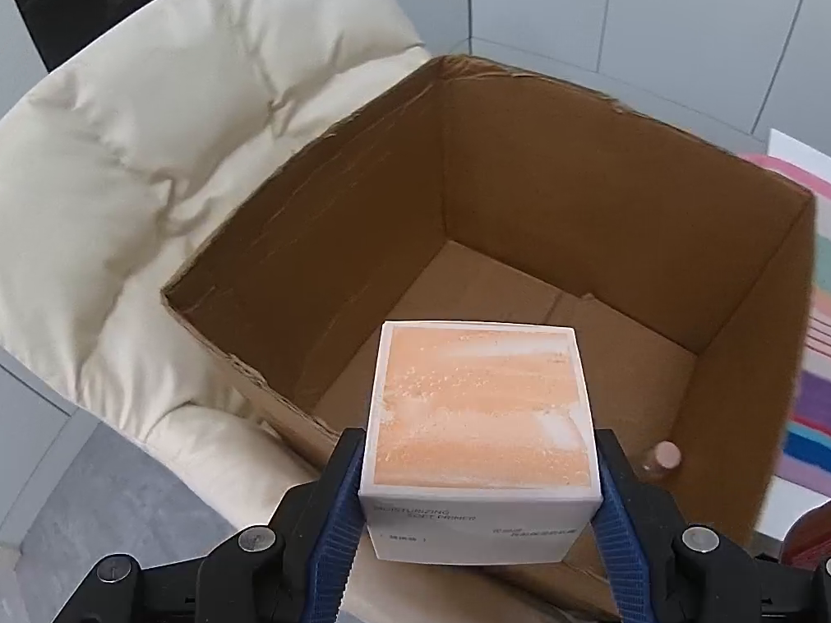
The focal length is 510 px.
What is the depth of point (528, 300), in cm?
48.1
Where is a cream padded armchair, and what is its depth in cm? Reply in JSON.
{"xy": [109, 173], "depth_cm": 30.5}
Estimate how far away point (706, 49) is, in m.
1.05
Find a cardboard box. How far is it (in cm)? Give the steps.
Position in the image: (479, 454)
Edges: (366, 440), (595, 446)
Span in the image = √((595 - 366)² + (446 - 440)²) = 229 px
Physical span ≈ 4.9 cm
Depth = focal length × physical span / span in the image = 510 × 4.9 / 229 = 10.9 cm
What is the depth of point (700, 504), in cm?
24.6
